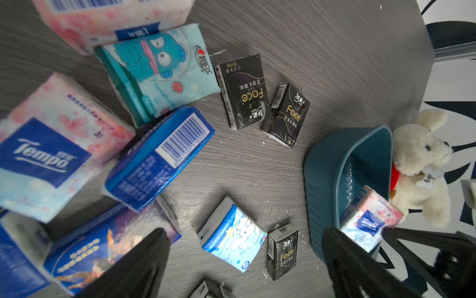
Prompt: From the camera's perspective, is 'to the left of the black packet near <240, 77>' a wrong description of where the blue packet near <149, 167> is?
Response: No

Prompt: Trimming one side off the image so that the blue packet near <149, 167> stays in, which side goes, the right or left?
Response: Right

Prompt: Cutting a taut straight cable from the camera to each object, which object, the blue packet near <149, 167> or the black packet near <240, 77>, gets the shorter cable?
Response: The blue packet

